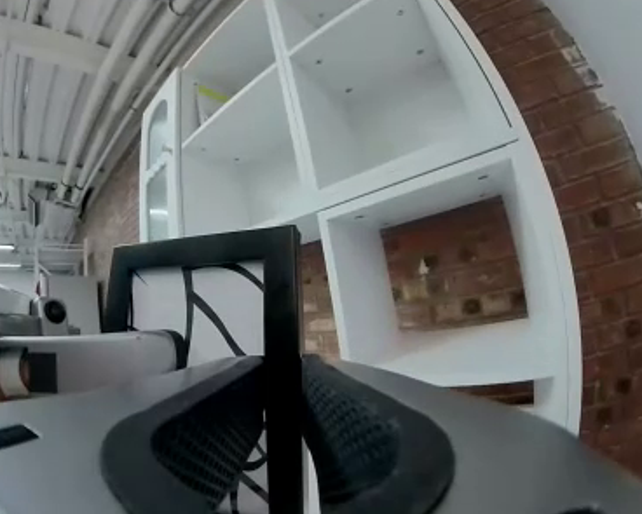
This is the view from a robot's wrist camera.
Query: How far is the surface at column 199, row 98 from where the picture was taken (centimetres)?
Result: 70.4
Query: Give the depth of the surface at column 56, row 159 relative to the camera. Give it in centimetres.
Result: 208.4
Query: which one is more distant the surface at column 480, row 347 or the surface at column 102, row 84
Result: surface at column 102, row 84
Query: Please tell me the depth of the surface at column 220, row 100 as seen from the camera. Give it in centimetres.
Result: 76.0
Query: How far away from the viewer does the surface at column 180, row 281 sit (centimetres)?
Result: 12.3
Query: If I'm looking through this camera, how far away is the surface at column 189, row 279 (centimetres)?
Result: 12.3
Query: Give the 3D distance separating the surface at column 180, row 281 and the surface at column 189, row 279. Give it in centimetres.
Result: 0.5
